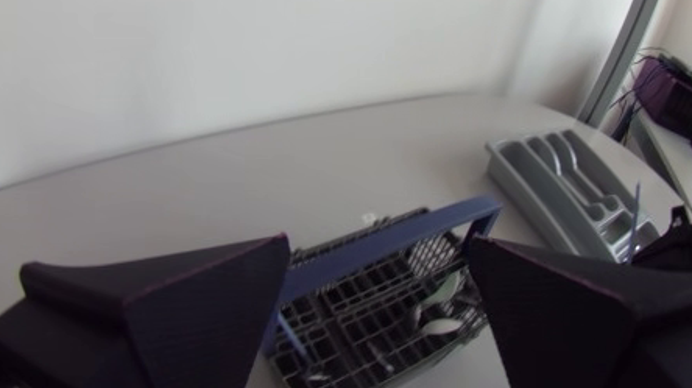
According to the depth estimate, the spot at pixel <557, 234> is 48.1 cm from the camera.
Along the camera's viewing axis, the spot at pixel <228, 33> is 50.8 cm out.
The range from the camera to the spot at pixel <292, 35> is 56.3 cm.
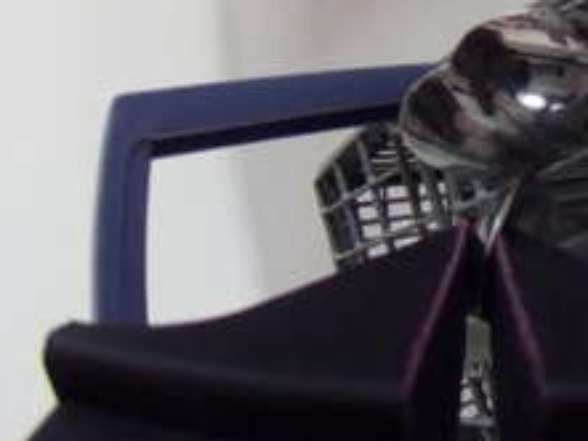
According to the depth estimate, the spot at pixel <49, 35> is 60.3 cm from the camera.
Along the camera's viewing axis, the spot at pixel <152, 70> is 64.7 cm out.
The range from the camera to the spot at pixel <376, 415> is 4.3 cm.
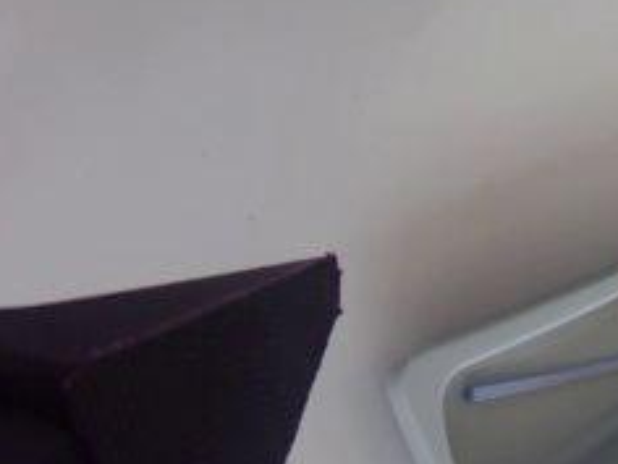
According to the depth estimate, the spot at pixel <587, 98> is 33.2 cm from the camera.
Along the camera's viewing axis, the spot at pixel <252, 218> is 23.9 cm out.
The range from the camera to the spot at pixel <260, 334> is 9.0 cm.
